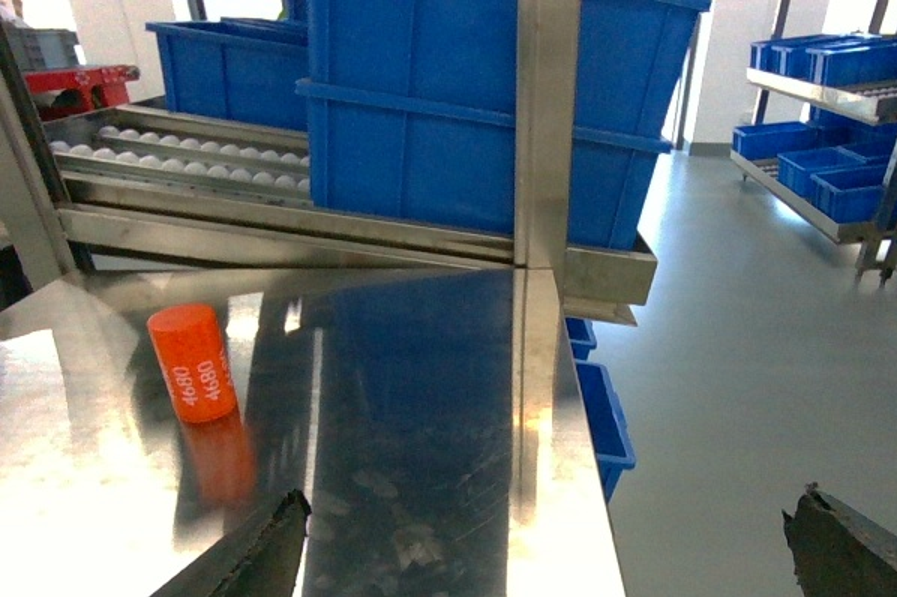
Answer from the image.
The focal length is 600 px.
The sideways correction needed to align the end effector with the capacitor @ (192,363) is 0.235 meters to the left.
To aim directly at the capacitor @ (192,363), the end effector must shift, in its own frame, down.
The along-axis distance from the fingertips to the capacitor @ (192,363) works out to 0.306 meters.
